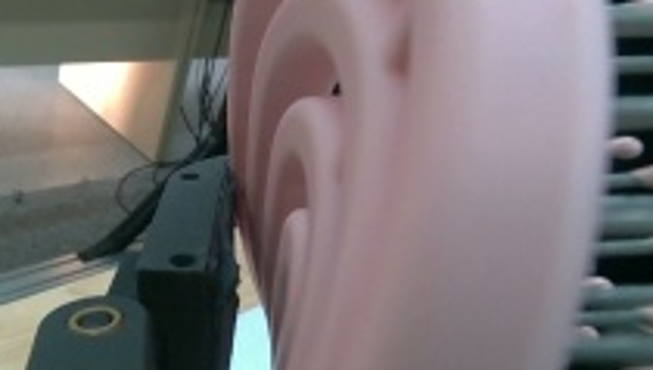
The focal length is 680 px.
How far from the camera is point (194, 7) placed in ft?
5.929

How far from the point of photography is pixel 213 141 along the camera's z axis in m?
1.639

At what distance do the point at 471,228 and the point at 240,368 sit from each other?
1.397 feet

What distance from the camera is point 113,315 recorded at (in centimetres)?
7.3

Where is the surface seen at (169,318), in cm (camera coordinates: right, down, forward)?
(-1.9, 1.6, 8.0)

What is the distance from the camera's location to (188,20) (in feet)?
6.000

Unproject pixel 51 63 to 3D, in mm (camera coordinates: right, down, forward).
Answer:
(-669, -295, 1590)

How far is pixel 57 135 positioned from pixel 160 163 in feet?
1.025

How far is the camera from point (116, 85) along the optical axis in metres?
2.020

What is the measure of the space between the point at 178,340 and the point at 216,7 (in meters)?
1.871

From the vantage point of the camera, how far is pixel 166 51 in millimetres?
1842

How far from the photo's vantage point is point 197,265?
0.264ft

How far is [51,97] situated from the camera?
211.8 centimetres

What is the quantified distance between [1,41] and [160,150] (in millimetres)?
594

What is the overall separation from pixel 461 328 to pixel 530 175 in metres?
0.010

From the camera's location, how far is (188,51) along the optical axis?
185.1cm

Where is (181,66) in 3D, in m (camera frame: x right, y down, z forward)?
(-0.407, -0.330, 1.868)
